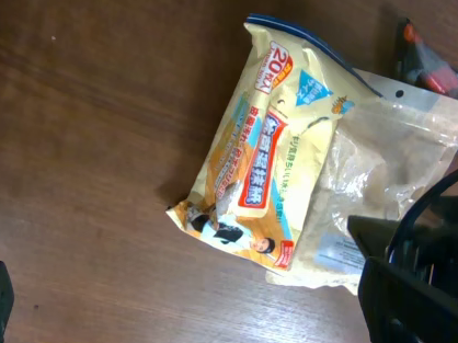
> Project the fingertip-to-orange-and-yellow packet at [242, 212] vector onto the approach axis: how long is it? (in m) Tell me briefly.
0.175 meters from the fingertips.
> Should the end effector go left or right so it's aligned with the orange-and-yellow packet? Tell me briefly.
Should be right.
